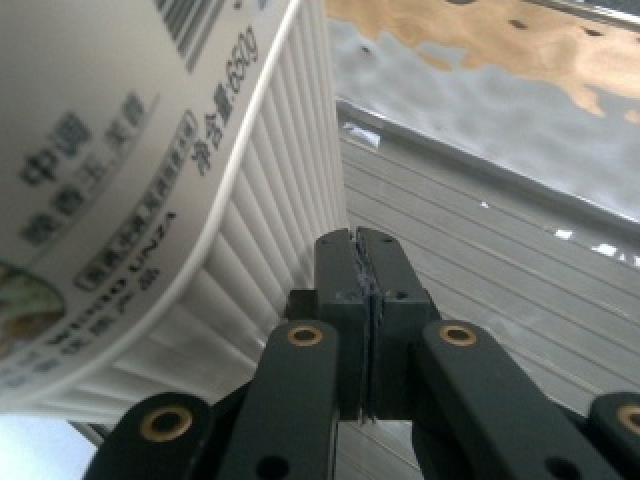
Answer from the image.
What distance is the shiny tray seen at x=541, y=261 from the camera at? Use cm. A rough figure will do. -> 17 centimeters
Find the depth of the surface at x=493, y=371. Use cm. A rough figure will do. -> 6 centimeters
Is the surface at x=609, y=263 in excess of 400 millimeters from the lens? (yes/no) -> no
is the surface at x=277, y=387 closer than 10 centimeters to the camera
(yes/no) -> yes
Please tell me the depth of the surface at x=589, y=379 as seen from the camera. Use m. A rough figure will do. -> 0.15 meters
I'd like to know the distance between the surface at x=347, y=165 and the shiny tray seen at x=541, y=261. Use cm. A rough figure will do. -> 9 centimeters
